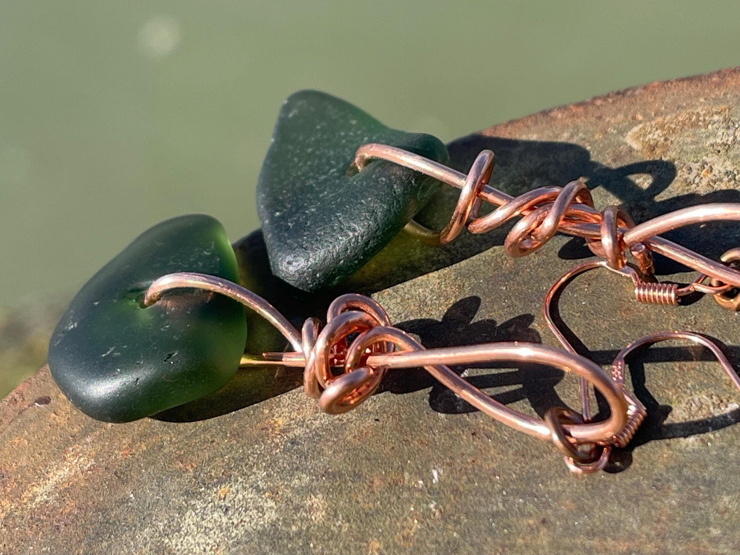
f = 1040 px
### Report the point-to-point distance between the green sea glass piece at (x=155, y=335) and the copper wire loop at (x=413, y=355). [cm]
2.0

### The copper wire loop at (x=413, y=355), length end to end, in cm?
3.4

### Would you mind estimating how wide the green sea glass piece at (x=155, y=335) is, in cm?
1.7

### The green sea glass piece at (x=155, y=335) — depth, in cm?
7.8

